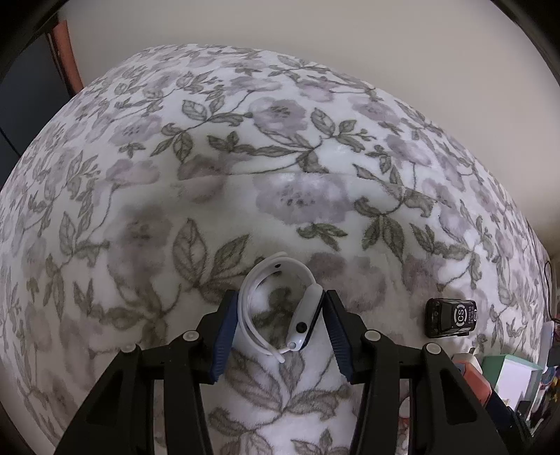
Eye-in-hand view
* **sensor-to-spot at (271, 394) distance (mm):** 112
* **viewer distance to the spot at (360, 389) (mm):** 116
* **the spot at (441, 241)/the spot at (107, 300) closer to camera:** spot at (107, 300)
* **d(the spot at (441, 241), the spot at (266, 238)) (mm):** 165
